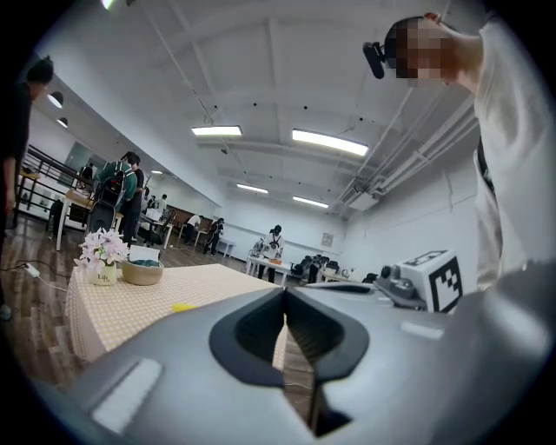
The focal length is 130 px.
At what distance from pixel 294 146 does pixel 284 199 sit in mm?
2502

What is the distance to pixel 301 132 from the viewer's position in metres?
1.77

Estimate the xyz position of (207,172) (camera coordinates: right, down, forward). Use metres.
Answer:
(-2.756, -1.860, 4.368)

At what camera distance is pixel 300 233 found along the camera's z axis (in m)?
5.27

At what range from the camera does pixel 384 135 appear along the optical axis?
1391mm

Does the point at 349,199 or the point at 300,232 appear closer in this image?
the point at 349,199

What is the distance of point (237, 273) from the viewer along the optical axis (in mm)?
1206

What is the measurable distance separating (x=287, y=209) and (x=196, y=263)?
149.32 inches

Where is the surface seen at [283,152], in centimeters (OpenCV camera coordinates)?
(7.2, -179.9, 315.2)

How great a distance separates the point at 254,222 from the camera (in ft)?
17.59

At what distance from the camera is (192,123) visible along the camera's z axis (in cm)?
277.0

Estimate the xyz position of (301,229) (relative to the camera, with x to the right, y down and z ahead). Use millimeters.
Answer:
(858, 283, 5290)

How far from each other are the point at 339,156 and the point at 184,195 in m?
6.41

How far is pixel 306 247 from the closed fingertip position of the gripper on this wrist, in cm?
530.7

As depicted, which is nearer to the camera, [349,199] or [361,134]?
[361,134]

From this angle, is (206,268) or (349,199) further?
(349,199)

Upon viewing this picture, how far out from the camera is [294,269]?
196.88 inches

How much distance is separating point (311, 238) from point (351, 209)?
195.1 cm

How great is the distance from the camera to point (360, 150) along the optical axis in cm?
172.1

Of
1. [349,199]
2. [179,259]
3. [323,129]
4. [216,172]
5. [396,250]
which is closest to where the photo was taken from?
[396,250]

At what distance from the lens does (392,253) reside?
86.26 inches

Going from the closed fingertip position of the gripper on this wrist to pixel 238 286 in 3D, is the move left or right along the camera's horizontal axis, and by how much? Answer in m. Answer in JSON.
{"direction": "left", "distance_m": 0.318}

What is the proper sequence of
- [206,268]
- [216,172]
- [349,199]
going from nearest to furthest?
1. [206,268]
2. [349,199]
3. [216,172]

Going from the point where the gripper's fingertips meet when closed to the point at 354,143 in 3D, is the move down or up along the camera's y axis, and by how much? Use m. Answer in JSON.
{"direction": "up", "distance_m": 1.231}

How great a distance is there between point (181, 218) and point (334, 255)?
6.96 m

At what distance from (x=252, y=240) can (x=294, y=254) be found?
182.0 cm

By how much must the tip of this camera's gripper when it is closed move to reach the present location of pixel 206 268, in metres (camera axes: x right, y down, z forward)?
(-0.659, 0.350, 0.913)
